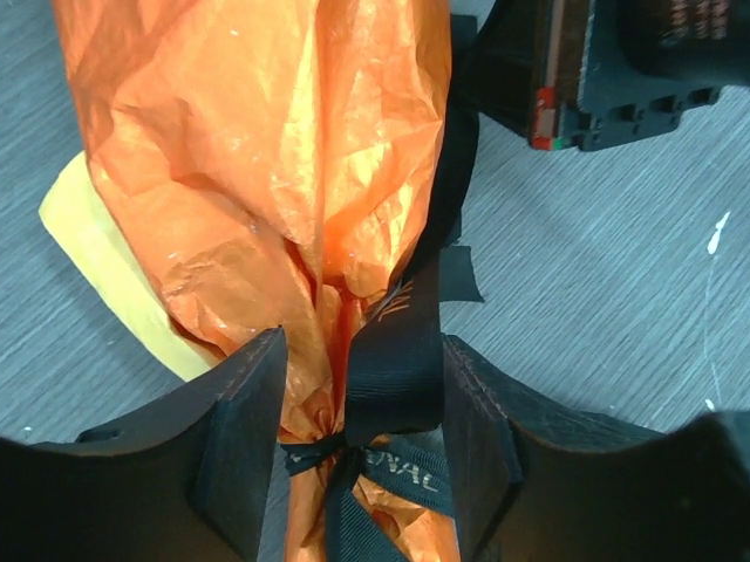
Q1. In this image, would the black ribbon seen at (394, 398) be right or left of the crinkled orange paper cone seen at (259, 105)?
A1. Right

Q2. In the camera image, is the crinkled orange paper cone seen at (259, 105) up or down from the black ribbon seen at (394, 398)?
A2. Up

